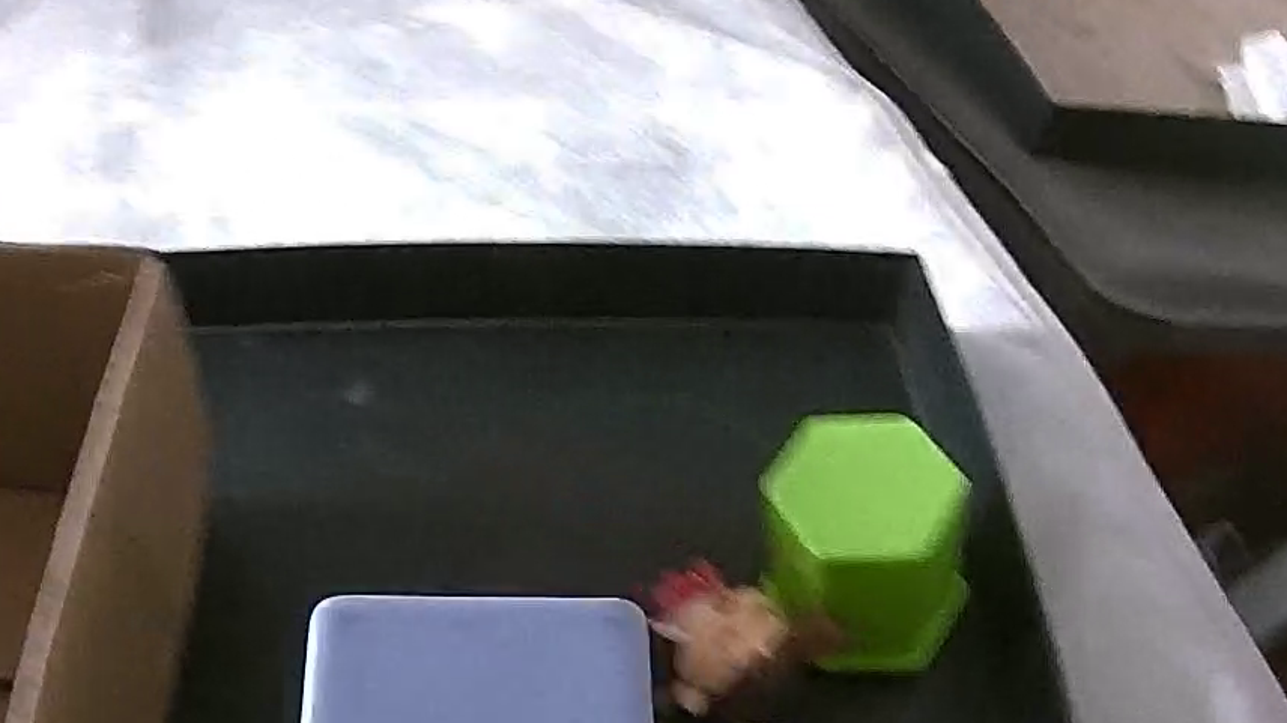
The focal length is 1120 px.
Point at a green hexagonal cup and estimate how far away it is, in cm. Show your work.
Location: (863, 501)
Edge pixels: (865, 415), (865, 672)
Size in pixels = 672 - 415 = 257 px
True size ≈ 6.5 cm
Distance from the camera = focal length · true size / size in pixels = 1120 · 6.5 / 257 = 28.3 cm
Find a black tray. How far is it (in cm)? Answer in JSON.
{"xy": [429, 420], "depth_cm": 34.4}
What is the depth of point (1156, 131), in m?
0.455
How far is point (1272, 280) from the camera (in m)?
0.438
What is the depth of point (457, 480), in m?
0.328
